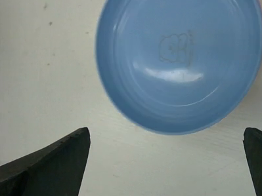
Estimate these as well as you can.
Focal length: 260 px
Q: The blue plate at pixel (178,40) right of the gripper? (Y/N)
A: Y
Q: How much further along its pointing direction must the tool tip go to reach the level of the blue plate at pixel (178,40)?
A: About 17.0 cm
